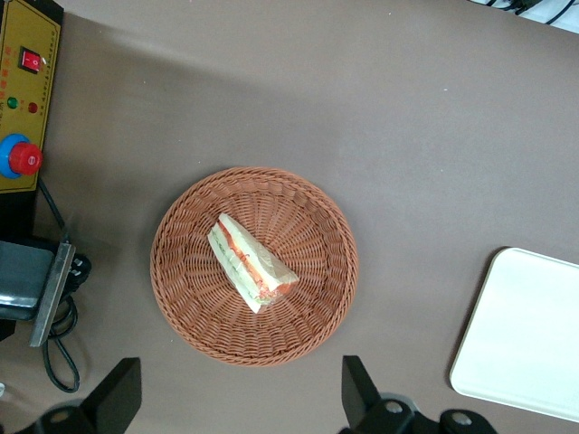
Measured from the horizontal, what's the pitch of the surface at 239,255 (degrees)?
40°

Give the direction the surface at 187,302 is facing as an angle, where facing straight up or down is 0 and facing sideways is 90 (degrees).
55°

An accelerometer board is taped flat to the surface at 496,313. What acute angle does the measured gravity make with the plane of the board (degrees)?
90°

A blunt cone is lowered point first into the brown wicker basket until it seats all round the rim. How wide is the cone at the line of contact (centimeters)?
27.3cm

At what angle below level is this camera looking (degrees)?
82°

